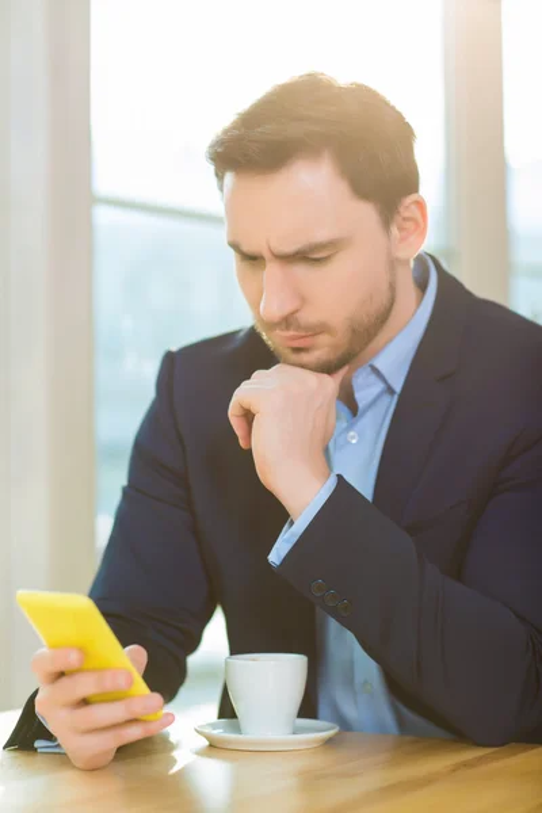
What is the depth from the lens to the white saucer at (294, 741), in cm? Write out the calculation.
Opposite edges: (196, 733), (339, 731)
Physical size parallel to the image plane ≈ 11.3 cm
Size in pixels = √((339 - 196)² + (733 - 731)²) = 143 px
Focal length ≈ 1920 px
Distance from the camera = focal length · physical size / size in pixels = 1920 · 11.3 / 143 = 151.7 cm
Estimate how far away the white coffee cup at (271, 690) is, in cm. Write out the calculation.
Opposite edges: (266, 653), (266, 738)
Physical size parallel to the image plane ≈ 6.8 cm
Size in pixels = 738 - 653 = 85 px
Distance from the camera = focal length · physical size / size in pixels = 1920 · 6.8 / 85 = 153.6 cm
